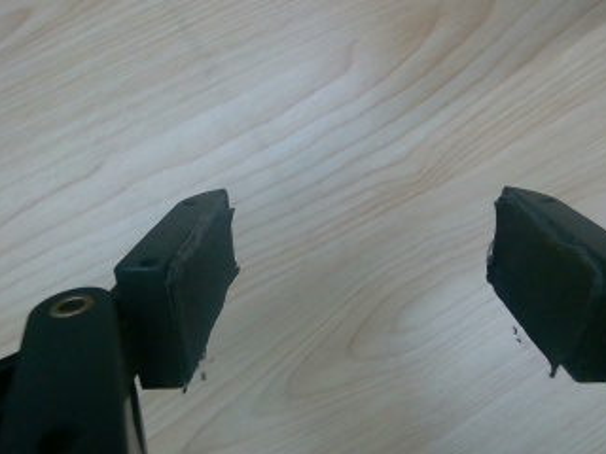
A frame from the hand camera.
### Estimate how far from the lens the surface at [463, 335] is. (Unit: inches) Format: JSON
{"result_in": 6.7}

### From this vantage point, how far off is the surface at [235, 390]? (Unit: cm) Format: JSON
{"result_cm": 17.0}

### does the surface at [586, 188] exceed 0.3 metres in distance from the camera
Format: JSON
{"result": false}

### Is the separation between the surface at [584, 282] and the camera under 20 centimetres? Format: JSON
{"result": true}

